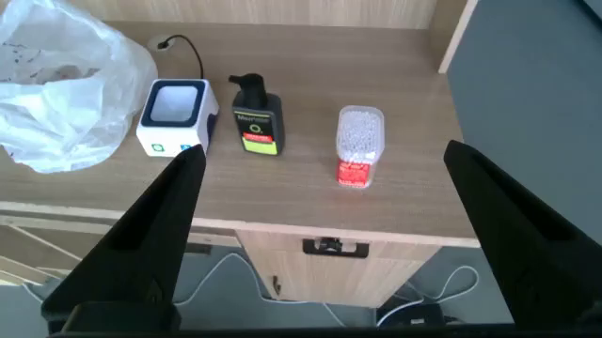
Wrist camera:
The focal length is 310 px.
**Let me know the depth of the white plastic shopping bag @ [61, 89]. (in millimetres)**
375 mm.

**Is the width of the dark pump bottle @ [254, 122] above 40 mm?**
Yes.

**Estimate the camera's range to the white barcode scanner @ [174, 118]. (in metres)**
0.453 m.

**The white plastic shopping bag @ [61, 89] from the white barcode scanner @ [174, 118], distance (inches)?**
5.3 in.

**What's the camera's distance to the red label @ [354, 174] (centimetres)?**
41.4 cm.

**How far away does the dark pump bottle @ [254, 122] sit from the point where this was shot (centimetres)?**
41.9 cm.

